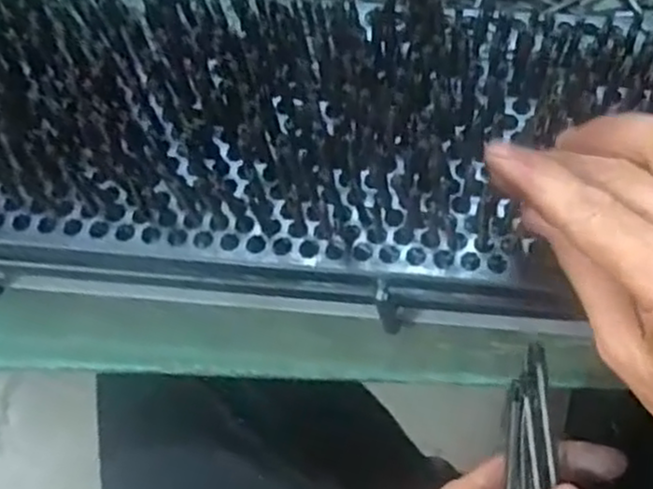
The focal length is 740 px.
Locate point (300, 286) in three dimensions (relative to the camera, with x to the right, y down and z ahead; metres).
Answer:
(-0.010, 0.019, 0.348)

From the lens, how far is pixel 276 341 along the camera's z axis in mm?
396

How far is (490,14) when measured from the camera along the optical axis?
1.421 feet

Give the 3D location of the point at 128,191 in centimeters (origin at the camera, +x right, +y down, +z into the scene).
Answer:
(-8.5, -2.4, 35.0)

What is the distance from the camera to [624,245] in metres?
0.213

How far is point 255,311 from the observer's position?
39.5cm

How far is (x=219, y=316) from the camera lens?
0.398 metres

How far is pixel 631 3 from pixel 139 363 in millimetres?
355

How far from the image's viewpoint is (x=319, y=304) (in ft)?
1.262

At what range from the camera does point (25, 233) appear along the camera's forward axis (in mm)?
350

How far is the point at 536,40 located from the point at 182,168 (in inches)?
8.64

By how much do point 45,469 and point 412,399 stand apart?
60.7cm

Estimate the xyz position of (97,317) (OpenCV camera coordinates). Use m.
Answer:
(-0.112, 0.037, 0.400)

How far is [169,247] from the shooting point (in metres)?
0.340

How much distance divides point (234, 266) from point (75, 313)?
0.355 feet

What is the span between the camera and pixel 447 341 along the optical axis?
38.2 cm
